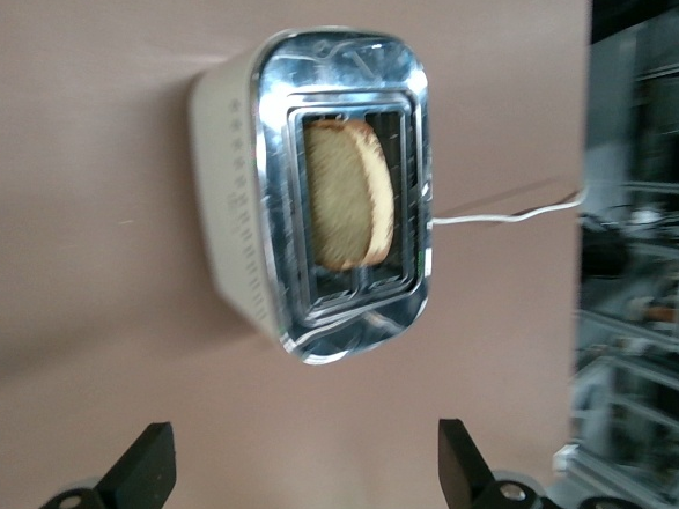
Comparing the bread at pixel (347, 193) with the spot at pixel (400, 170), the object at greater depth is the spot at pixel (400, 170).
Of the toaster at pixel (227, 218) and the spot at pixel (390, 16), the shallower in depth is the toaster at pixel (227, 218).
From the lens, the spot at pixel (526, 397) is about 0.85 metres away.
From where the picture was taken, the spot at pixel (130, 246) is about 0.43 metres away.
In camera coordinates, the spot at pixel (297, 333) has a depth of 0.33 metres.
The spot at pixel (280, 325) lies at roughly 0.33 metres from the camera.
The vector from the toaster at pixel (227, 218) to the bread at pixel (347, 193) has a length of 0.12 metres.
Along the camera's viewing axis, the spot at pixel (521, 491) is 0.10 metres out.
